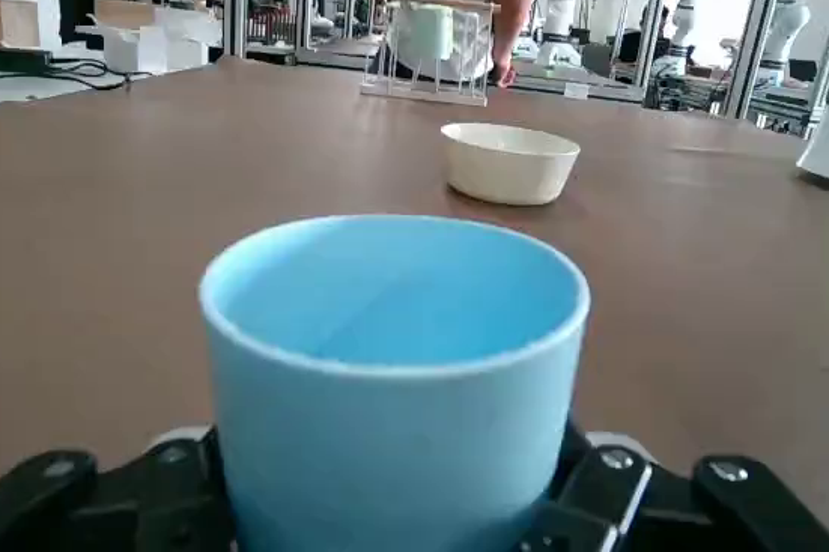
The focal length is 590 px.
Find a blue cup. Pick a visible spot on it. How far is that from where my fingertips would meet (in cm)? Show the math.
Where the fingertips would meet: pixel (406, 388), depth ≈ 15.6 cm
Blue cup: pixel (396, 352), depth ≈ 14.0 cm
Forward = object depth − fingertip depth = 14.0 − 15.6 = -1.6 cm
Right of the fingertips ≈ -0.2 cm
Down from the fingertips ≈ -1.4 cm
Distance = √(forward² + right² + down²) = √((-1.6)² + (-0.2)² + (-1.4)²) = 2.1 cm
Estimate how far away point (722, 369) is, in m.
0.260
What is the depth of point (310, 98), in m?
0.888
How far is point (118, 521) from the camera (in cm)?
9.5
